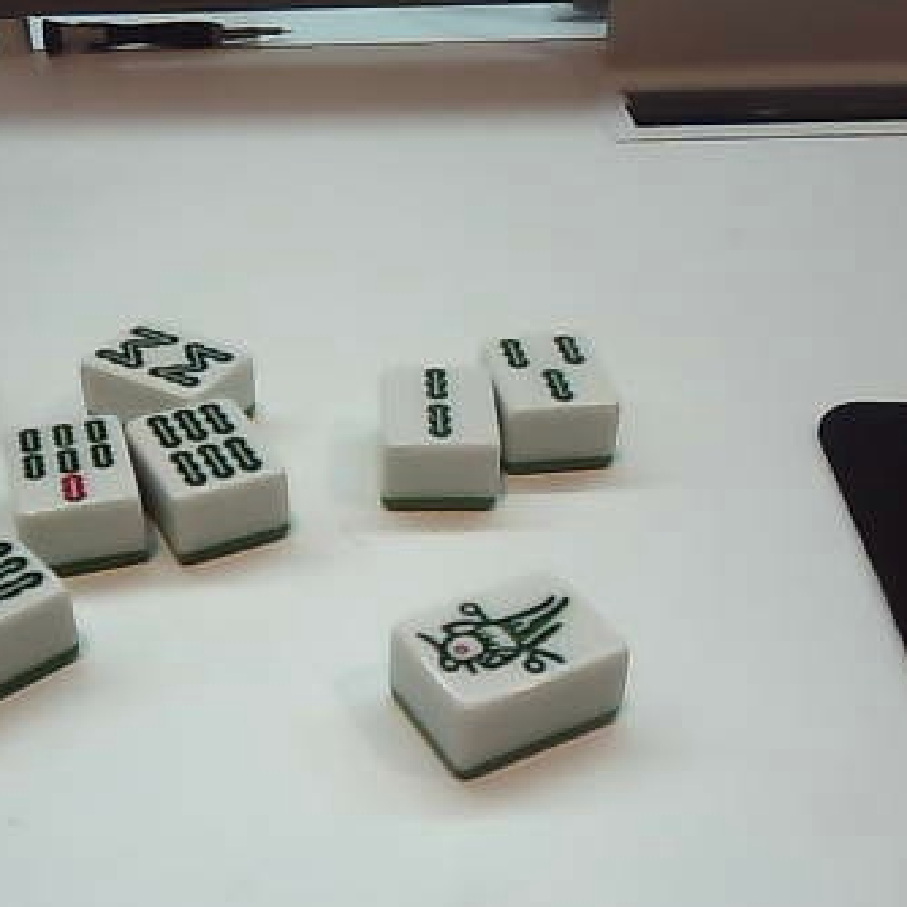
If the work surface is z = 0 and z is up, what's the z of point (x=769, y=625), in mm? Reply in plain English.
It's 0 millimetres up.
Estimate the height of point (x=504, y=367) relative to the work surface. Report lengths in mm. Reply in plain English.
It's 22 millimetres up.
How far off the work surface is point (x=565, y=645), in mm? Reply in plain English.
Its height is 22 millimetres.
